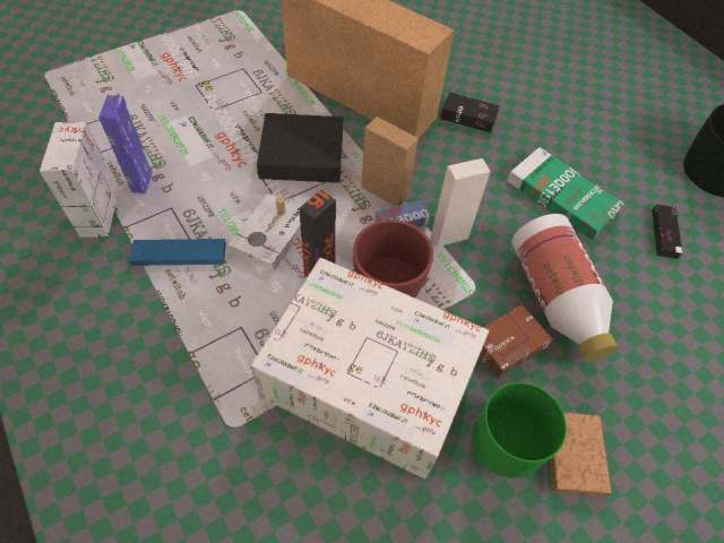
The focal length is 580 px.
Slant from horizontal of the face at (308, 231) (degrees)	90 deg
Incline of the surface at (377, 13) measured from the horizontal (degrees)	0 deg
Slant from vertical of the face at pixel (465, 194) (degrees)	0 deg
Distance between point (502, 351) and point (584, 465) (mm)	115 mm
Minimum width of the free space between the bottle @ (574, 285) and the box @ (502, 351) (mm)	8 mm
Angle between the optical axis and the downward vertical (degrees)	33 deg
